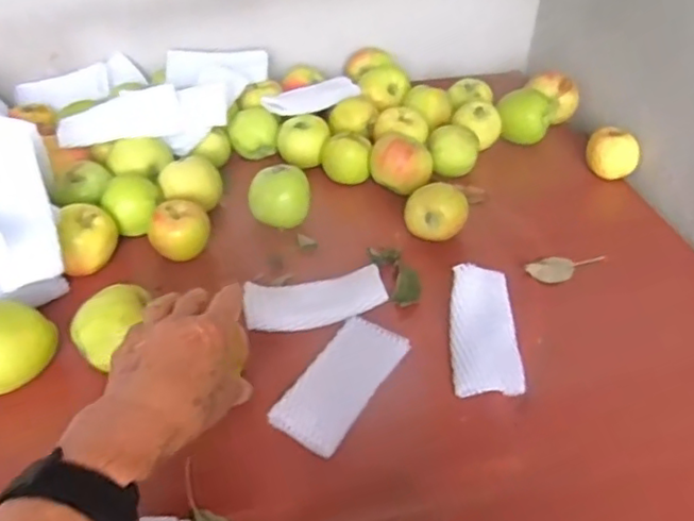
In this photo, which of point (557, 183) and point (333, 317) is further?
point (557, 183)

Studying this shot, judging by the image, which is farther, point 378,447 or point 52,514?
point 378,447

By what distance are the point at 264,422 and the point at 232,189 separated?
31.3 cm

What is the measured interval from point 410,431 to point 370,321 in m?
0.110

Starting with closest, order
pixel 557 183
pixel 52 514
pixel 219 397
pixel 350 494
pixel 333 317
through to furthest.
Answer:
pixel 52 514, pixel 219 397, pixel 350 494, pixel 333 317, pixel 557 183

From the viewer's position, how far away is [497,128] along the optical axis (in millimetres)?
789

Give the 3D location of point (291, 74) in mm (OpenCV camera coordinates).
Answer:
(-68, -232, 851)

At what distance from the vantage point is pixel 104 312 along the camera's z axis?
1.688 feet

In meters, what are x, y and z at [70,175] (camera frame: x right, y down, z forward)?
(-0.273, -0.084, 0.678)

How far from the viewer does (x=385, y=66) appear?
843 millimetres

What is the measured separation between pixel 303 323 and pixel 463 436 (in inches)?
6.32

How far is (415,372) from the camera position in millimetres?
543

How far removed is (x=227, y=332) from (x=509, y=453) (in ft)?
0.736

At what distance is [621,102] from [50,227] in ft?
2.057

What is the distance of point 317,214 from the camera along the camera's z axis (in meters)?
0.714

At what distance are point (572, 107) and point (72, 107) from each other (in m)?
0.599

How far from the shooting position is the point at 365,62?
0.891 m

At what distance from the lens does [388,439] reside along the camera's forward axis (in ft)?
1.627

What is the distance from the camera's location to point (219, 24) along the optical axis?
0.860 meters

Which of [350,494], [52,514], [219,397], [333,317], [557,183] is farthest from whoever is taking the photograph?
[557,183]

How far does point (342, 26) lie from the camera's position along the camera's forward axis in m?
0.904

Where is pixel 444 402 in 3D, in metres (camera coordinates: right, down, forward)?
(0.076, 0.109, 0.522)

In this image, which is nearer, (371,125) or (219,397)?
(219,397)
